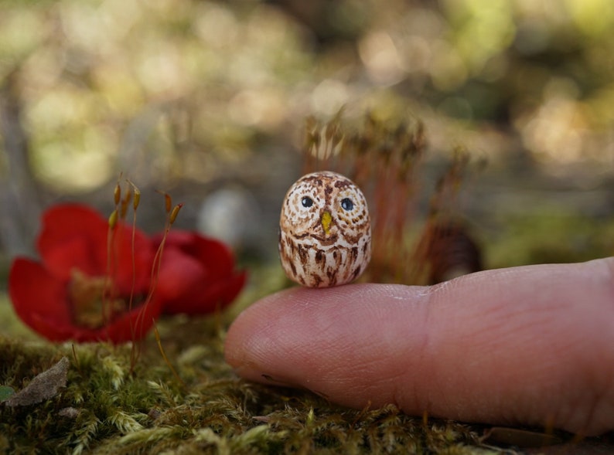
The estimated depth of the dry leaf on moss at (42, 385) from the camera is 10 cm.
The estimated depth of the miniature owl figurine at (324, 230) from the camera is 11 cm.
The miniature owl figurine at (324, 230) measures 1 cm across.
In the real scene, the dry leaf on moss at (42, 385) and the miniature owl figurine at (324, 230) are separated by 4 cm, point to point.
